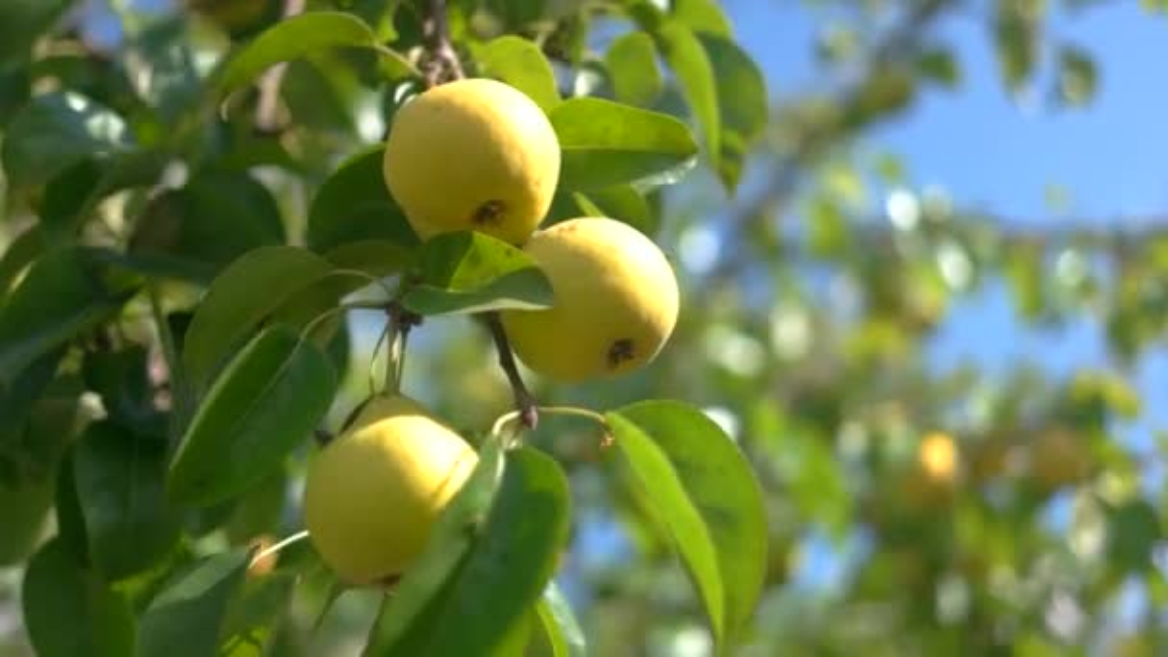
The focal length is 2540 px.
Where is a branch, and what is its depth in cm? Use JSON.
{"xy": [513, 373], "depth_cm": 71.6}
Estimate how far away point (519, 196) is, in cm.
71.9
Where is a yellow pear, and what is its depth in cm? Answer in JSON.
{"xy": [383, 488], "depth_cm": 66.3}
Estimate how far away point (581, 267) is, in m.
0.714
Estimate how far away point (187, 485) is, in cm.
70.3
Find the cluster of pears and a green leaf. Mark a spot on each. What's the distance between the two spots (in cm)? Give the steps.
Cluster of pears: pixel (561, 340), depth: about 71.2 cm
Green leaf: pixel (700, 504), depth: about 70.2 cm
Offset in the image plane: about 5.9 cm
Depth offset = 71.2 - 70.2 = 1.0 cm
Total distance = sqrt(offset in the image plane^2 + depth offset^2) = sqrt(5.9^2 + 1.0^2) = 6.0 cm
